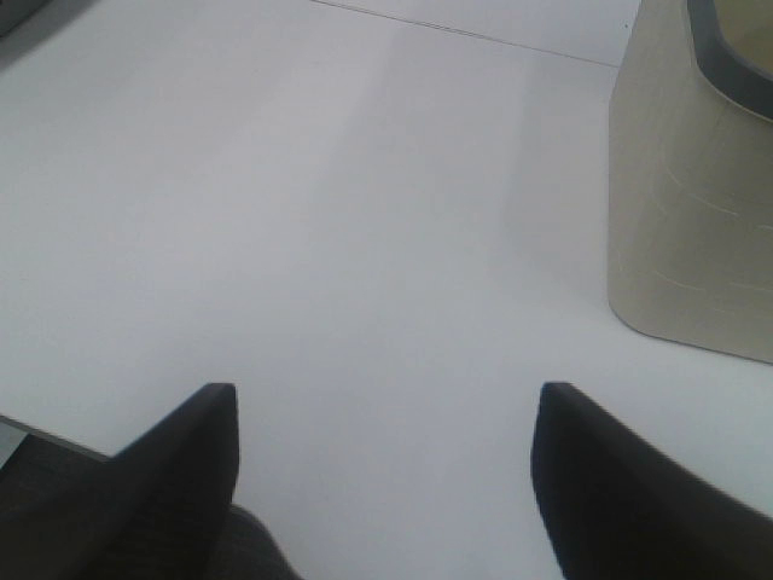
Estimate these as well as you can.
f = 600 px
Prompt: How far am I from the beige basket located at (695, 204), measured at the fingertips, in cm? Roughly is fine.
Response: Approximately 29 cm

